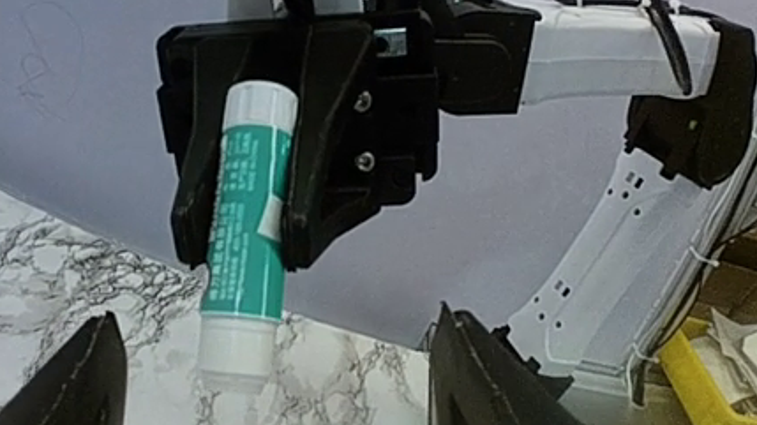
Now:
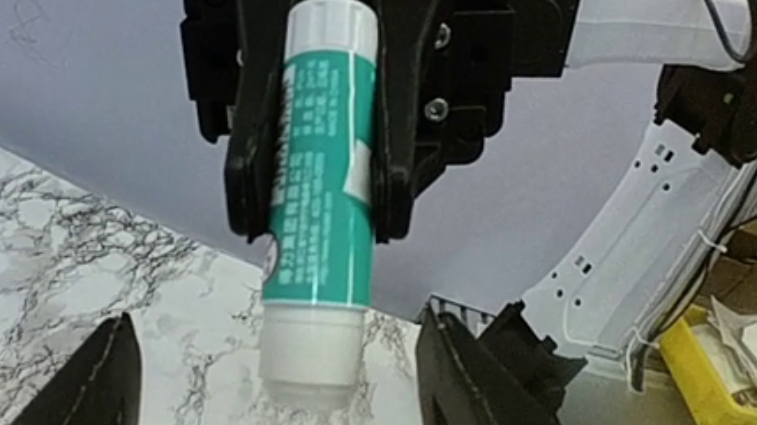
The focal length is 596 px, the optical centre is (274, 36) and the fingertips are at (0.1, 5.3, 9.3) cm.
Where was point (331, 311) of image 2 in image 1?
[248, 320]
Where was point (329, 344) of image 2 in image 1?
[247, 345]
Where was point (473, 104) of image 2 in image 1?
[403, 155]
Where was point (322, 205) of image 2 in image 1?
[240, 242]
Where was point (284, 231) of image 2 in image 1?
[214, 261]
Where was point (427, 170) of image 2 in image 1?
[353, 212]
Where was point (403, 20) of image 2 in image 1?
[320, 94]
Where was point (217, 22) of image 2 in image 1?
[186, 89]
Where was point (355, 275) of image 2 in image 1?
[269, 295]
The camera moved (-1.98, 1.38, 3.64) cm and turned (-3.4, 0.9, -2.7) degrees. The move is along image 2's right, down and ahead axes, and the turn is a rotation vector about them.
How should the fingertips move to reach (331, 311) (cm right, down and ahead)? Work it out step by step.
Same point in image 1: (248, 320)
Lens distortion: too large to triangulate
Depth by eye ≈ 9.1 cm
Right of the camera ≈ 0.9 cm
Down from the camera ≈ 4.5 cm
From the fingertips = (right, down, depth) - fingertips = (0.9, 4.5, 9.1) - (0.1, 5.3, 9.3) = (0.8, -0.8, -0.2) cm
Would the fingertips close on that exact spot? yes
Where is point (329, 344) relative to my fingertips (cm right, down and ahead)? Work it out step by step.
Same point in image 1: (247, 345)
Lens distortion: too large to triangulate
Depth by eye ≈ 8.9 cm
Right of the camera ≈ 0.9 cm
Down from the camera ≈ 5.0 cm
From the fingertips = (right, down, depth) - fingertips = (0.9, 5.0, 8.9) - (0.1, 5.3, 9.3) = (0.8, -0.3, -0.4) cm
Would the fingertips close on that exact spot? yes
